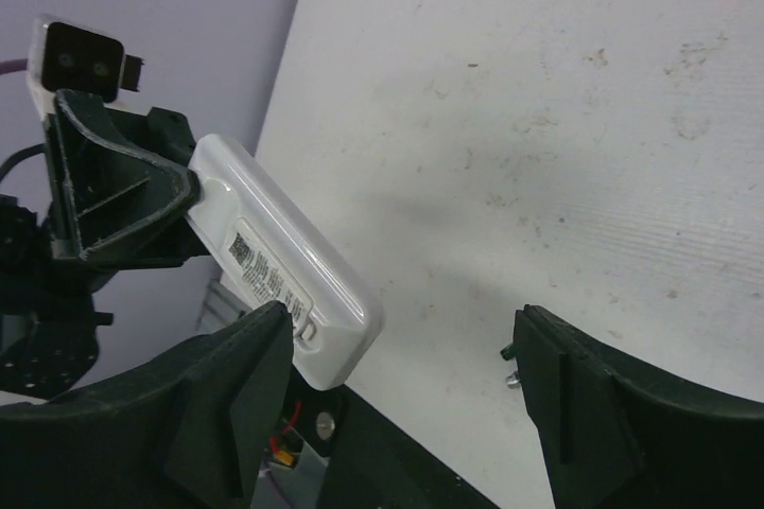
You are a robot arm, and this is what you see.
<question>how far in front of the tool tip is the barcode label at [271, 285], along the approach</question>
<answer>Around 0.030 meters to go.</answer>
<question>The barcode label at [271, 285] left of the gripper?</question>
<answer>Yes</answer>
